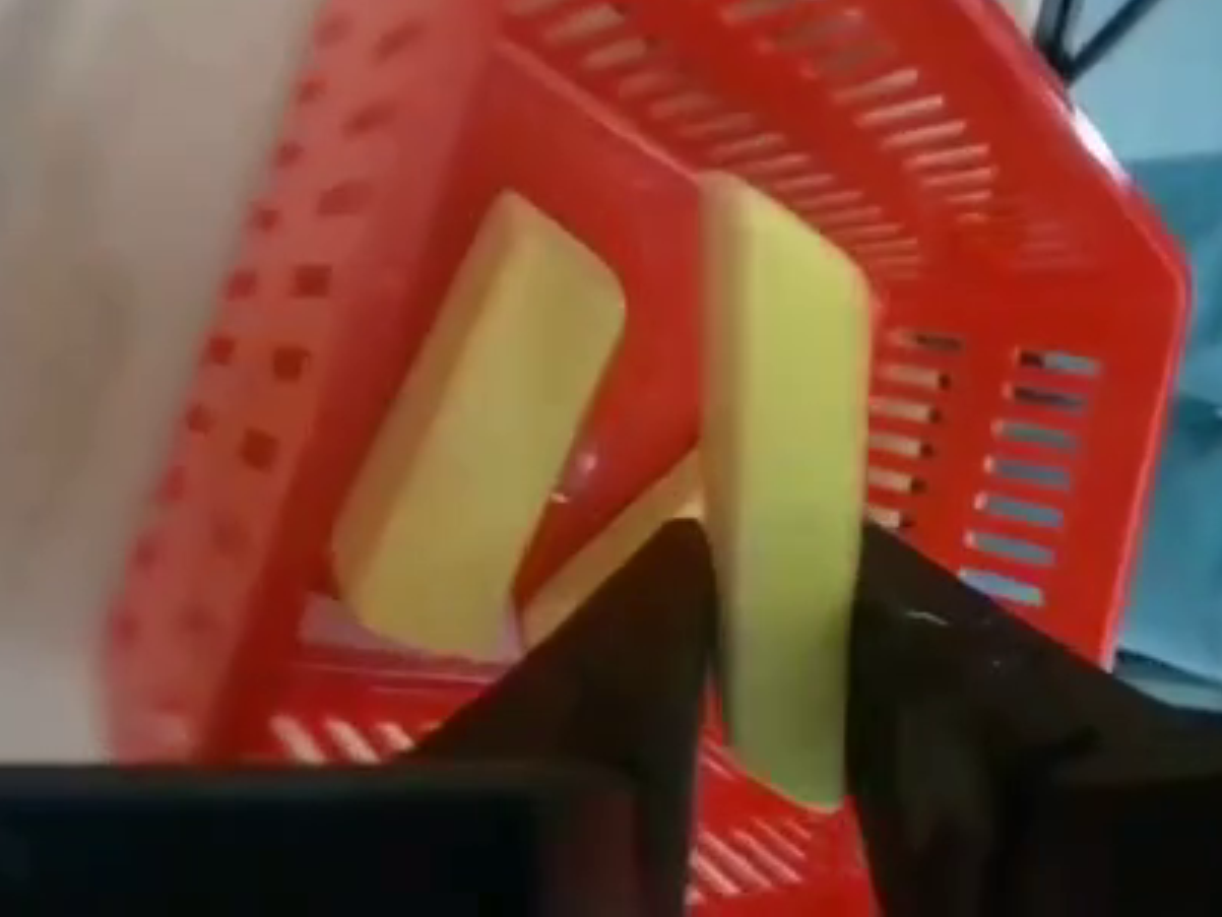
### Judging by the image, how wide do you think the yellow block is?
14mm.

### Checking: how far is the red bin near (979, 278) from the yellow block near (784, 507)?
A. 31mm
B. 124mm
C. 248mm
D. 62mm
B

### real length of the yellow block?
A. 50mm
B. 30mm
A

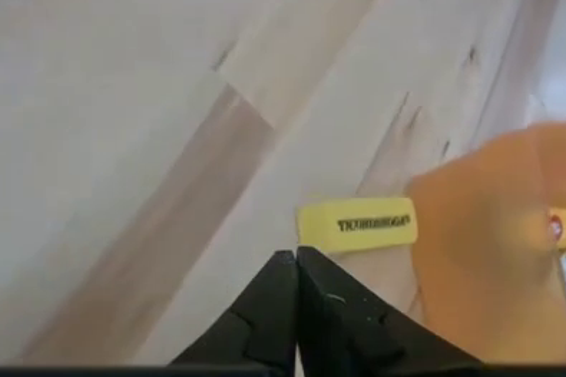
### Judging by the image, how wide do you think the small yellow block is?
23mm.

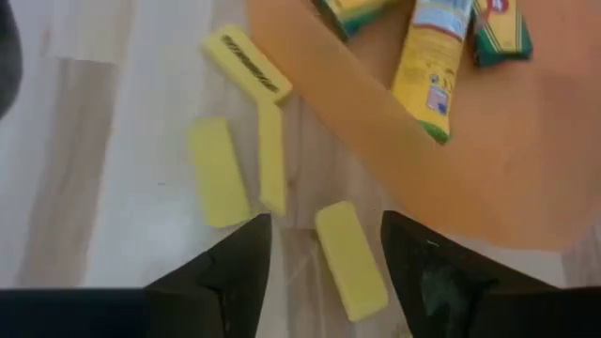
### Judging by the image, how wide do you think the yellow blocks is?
22mm.

